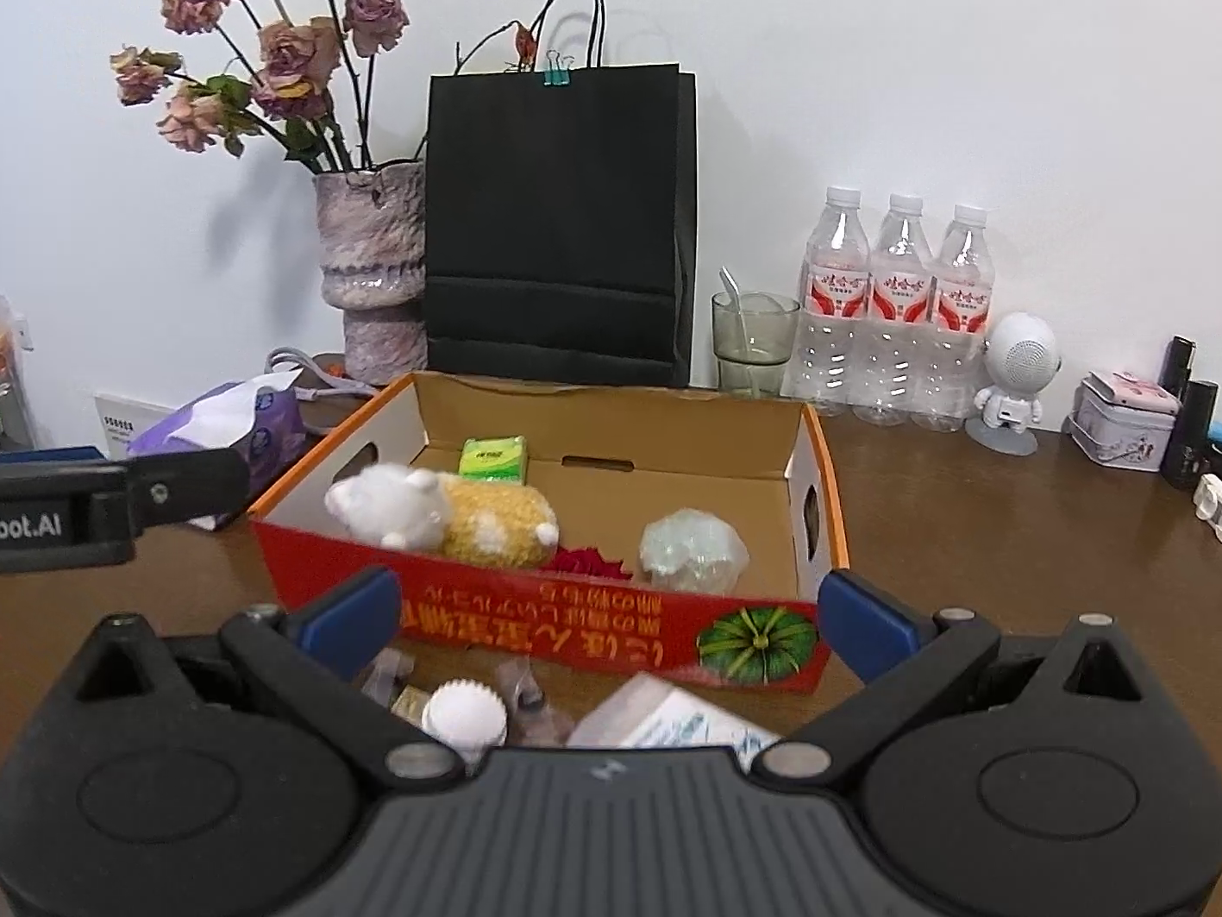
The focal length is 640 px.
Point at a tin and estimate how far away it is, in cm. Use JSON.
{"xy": [1123, 415], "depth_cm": 49.4}
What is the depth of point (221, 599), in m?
0.36
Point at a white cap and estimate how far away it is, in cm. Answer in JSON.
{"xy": [465, 712], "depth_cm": 27.1}
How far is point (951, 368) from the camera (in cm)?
56.1
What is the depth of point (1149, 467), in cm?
50.1
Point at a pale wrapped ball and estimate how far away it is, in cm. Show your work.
Position in the image: (692, 548)
Endpoints: (639, 546), (749, 555)
Size in the image = sqrt((749 - 639)^2 + (555 - 546)^2) = 110 px
Real size ≈ 6.2 cm
Depth = focal length * real size / size in the image = 640 * 6.2 / 110 = 36.1 cm
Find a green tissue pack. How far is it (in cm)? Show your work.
Position in the image: (496, 456)
Endpoints: (460, 459), (527, 459)
Size in the image = 527 - 460 = 67 px
Real size ≈ 5.3 cm
Depth = focal length * real size / size in the image = 640 * 5.3 / 67 = 50.6 cm
